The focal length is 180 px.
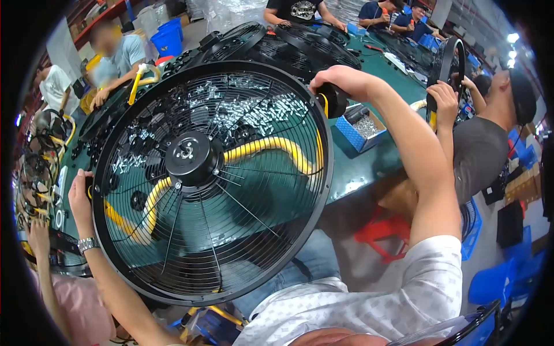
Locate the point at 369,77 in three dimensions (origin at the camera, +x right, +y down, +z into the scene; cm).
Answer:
(13.4, -15.7, 22.4)

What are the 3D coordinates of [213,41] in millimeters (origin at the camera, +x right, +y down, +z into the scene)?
(-290, -558, 530)

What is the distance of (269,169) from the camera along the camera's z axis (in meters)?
0.497

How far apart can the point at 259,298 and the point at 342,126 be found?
2.007ft

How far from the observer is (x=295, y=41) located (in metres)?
0.532

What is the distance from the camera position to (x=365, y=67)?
0.832 meters

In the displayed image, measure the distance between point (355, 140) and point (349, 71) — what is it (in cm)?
31.2

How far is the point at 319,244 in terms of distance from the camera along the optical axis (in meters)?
0.567

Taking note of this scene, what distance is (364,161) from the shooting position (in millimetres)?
507

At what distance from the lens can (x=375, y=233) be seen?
114.2 cm

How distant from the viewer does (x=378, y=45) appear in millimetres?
1010

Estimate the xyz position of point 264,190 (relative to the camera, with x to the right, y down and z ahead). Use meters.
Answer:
(-0.052, 0.036, 0.481)

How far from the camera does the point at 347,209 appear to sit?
128.8 centimetres

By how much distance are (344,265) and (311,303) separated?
3.196ft

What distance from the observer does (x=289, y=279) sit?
51.1 cm
